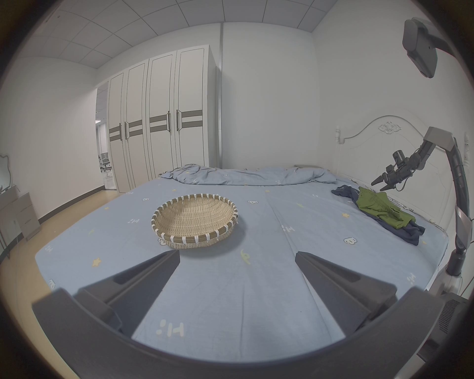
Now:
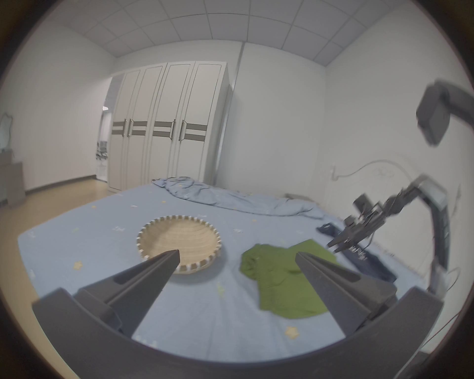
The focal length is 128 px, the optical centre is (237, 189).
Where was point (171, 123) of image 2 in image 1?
[166, 115]
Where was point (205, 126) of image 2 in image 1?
[200, 111]
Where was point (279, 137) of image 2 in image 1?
[277, 109]
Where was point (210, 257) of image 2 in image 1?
[228, 224]
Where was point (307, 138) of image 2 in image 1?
[307, 105]
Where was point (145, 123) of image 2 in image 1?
[140, 122]
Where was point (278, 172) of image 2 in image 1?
[283, 144]
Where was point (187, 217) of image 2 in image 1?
[199, 195]
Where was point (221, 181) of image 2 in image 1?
[227, 162]
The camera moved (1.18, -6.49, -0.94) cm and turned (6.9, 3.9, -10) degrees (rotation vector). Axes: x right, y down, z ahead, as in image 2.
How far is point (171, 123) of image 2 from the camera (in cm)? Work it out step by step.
Match in image 1: (166, 115)
Lens distortion: too large to triangulate
Estimated depth ~ 127.8 cm
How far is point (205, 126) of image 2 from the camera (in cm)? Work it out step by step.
Match in image 1: (200, 111)
Lens distortion: too large to triangulate
Estimated depth ~ 129.8 cm
